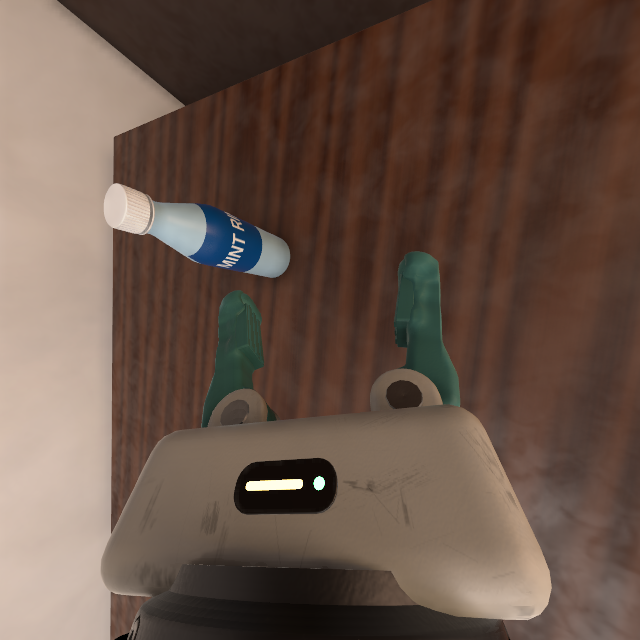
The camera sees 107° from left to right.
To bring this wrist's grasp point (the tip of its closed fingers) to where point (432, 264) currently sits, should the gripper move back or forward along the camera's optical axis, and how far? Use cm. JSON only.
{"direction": "back", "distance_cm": 2.5}

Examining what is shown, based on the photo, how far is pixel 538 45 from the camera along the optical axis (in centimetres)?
24.4

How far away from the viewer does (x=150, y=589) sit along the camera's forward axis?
0.128 ft

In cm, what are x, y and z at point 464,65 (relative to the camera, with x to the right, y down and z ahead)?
(16.5, -29.1, 27.2)

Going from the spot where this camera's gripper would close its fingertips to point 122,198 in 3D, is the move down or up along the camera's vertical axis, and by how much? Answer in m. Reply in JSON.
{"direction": "up", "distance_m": 0.082}

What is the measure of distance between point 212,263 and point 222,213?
0.056 m

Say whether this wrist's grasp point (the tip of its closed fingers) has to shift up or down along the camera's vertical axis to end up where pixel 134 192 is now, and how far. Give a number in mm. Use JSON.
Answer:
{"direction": "up", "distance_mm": 90}

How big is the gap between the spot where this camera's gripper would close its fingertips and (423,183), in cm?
26.3

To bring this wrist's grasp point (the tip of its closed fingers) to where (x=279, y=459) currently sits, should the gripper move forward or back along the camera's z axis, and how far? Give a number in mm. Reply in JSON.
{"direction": "back", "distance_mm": 77}

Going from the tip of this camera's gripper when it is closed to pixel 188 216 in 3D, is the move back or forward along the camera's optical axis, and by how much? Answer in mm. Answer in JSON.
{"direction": "forward", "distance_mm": 111}

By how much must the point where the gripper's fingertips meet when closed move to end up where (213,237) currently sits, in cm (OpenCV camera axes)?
(-11.4, -7.1, 12.8)

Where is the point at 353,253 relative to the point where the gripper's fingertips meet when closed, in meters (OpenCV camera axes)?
(0.046, -0.078, 0.214)

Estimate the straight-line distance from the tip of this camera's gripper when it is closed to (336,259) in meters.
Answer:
0.238

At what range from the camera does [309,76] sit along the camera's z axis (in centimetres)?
35.5

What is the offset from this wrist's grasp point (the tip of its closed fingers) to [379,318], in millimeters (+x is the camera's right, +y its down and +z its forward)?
(79, 14, 202)

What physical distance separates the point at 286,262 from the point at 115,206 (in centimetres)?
21.1

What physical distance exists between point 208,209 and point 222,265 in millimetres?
62

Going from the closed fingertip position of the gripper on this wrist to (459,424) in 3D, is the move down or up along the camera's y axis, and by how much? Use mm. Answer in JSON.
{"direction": "down", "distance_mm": 34}

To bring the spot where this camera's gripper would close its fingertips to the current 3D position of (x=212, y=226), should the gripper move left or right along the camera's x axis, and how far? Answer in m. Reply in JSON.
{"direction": "left", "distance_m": 0.114}

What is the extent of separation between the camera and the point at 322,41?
595 millimetres
